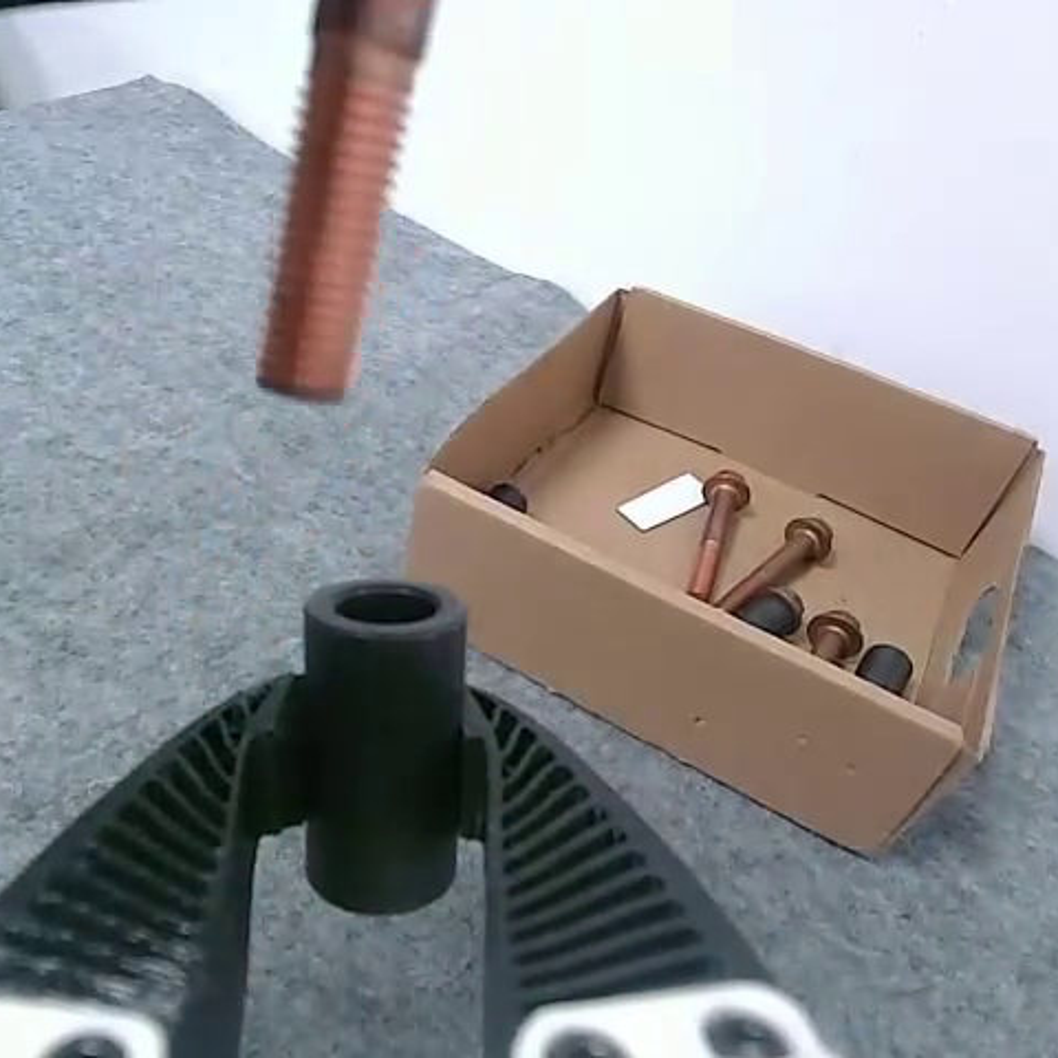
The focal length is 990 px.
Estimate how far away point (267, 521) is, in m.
0.410
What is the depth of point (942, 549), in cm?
44.6
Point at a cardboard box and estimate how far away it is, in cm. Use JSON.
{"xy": [662, 386], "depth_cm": 47.5}
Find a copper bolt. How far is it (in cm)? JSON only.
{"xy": [726, 490], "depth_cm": 43.7}
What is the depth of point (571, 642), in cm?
34.4
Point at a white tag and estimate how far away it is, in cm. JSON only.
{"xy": [675, 497], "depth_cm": 45.0}
